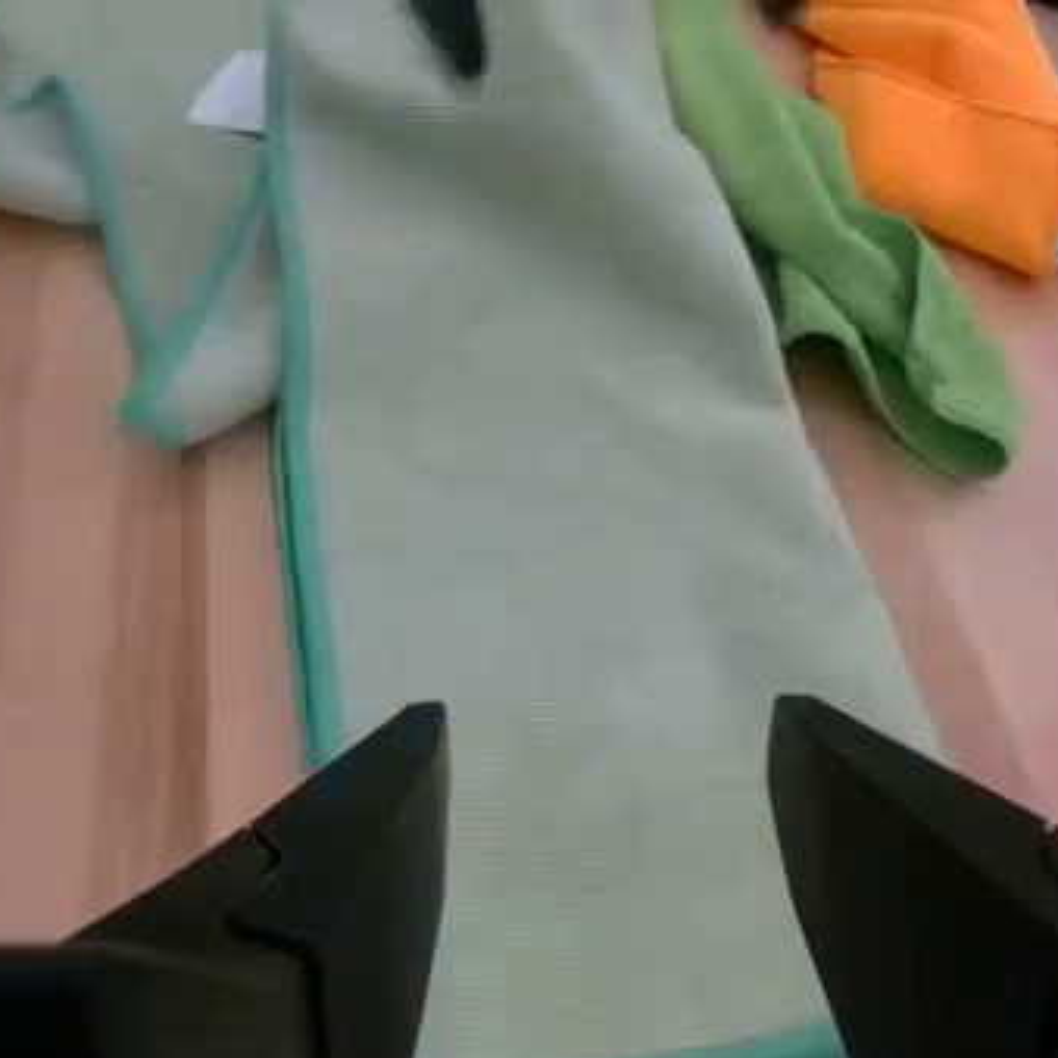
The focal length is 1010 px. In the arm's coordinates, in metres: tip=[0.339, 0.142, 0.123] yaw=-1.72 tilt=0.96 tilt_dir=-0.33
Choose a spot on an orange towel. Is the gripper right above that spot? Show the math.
Orange towel: pixel (981, 151)
Spot straight below the gripper: (402, 981)
Gap right in the image ≈ 0.221 m
Gap up in the image ≈ 0.337 m
Image right, in the arm's axes = (cos(yaw), sin(yaw)) = (cos(-1.72), sin(-1.72)) = (-0.149, -0.989)
Image up, in the arm's axes = (-sin(yaw), cos(yaw)) = (0.989, -0.149)
Move = gap right · image right + gap up · image up = 0.221 · (-0.149, -0.989) + 0.337 · (0.989, -0.149) = (0.300, -0.269) m
Target = tip + move = (0.339, 0.142) + (0.300, -0.269) = (0.639, -0.127) m
Distance to move = √(0.300² + (-0.269)²) = 0.403 m
Lined up (within 0.02 m)? 0.403 ≥ 0.02, so no
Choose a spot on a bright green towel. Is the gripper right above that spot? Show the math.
Bright green towel: pixel (862, 291)
Spot straight below the gripper: (402, 981)
Gap right in the image ≈ 0.150 m
Gap up in the image ≈ 0.240 m
Image right, in the arm's axes = (cos(yaw), sin(yaw)) = (cos(-1.72), sin(-1.72)) = (-0.149, -0.989)
Image up, in the arm's axes = (-sin(yaw), cos(yaw)) = (0.989, -0.149)
Move = gap right · image right + gap up · image up = 0.150 · (-0.149, -0.989) + 0.240 · (0.989, -0.149) = (0.215, -0.184) m
Target = tip + move = (0.339, 0.142) + (0.215, -0.184) = (0.554, -0.042) m
Distance to move = √(0.215² + (-0.184)²) = 0.283 m
Lined up (within 0.02 m)? 0.283 ≥ 0.02, so no
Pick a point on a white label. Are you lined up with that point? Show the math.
White label: pixel (232, 95)
Spot straight below the gripper: (402, 981)
Gap right in the image ≈ -0.079 m
Gap up in the image ≈ 0.279 m
Image right, in the arm's axes = (cos(yaw), sin(yaw)) = (cos(-1.72), sin(-1.72)) = (-0.149, -0.989)
Image up, in the arm's axes = (-sin(yaw), cos(yaw)) = (0.989, -0.149)
Move = gap right · image right + gap up · image up = -0.079 · (-0.149, -0.989) + 0.279 · (0.989, -0.149) = (0.288, 0.037) m
Target = tip + move = (0.339, 0.142) + (0.288, 0.037) = (0.627, 0.179) m
Distance to move = √(0.288² + 0.037²) = 0.290 m
Lined up (within 0.02 m)? 0.290 ≥ 0.02, so no
